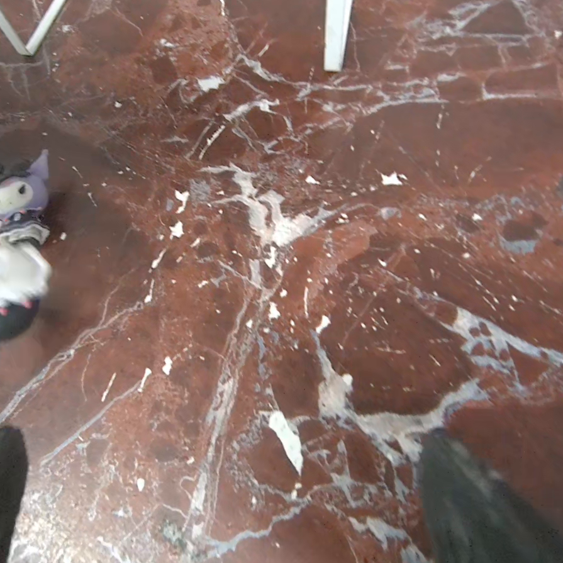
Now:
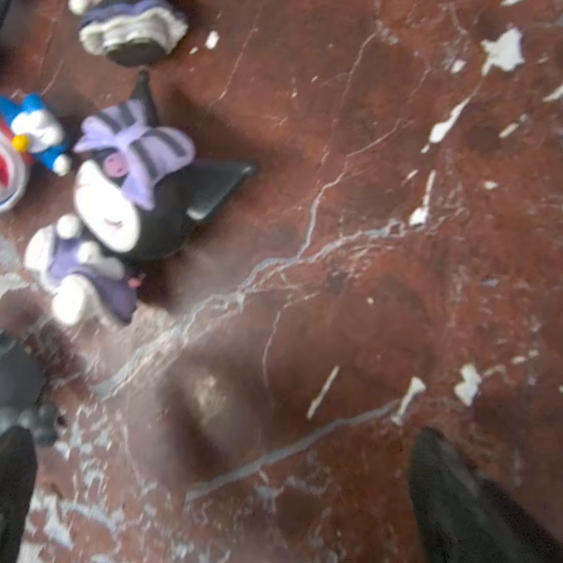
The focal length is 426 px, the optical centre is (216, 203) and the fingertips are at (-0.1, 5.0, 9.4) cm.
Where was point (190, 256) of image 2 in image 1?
[48, 338]
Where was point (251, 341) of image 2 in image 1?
[76, 371]
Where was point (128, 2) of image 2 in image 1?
[20, 222]
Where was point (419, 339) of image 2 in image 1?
[148, 351]
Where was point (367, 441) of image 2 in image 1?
[127, 404]
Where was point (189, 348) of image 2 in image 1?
[45, 384]
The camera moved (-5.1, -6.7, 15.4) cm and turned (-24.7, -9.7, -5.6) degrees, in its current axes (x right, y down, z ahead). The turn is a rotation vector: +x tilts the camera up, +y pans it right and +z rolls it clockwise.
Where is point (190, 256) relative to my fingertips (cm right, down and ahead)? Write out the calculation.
Match in image 1: (48, 338)
Lens distortion: small, but non-square pixels can throw off triangulation
Estimated depth ≈ 13.4 cm
Right of the camera ≈ -0.8 cm
Down from the camera ≈ 1.5 cm
From the fingertips = (right, down, depth) - fingertips = (-0.8, 1.5, 13.4) - (-0.1, 5.0, 9.4) = (-0.7, -3.5, 4.0) cm
Between the fingers? no
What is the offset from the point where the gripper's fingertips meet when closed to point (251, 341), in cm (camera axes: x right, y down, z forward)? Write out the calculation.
Match in image 1: (76, 371)
Lens distortion: small
Without the rotation = (76, 371) rotated by (24.7, 9.7, 5.6) degrees = (154, 167)
Disparity in y = 167 - 341 = -174 px
Pixels from centre = 167 - 203 = -36 px
Depth = (focal length × move down - pixels from centre × move ahead) / disparity = (426 × (-6.7) - (-36) × 15.4) / (-174) = (-2854.2 - (-554.4)) / (-174) = -2299.8 / (-174) = 13.2 cm
Right of the camera ≈ 1.1 cm
Down from the camera ≈ 4.0 cm
From the fingertips = (right, down, depth) - fingertips = (1.1, 4.0, 13.2) - (-0.1, 5.0, 9.4) = (1.2, -1.0, 3.8) cm
Between the fingers? no
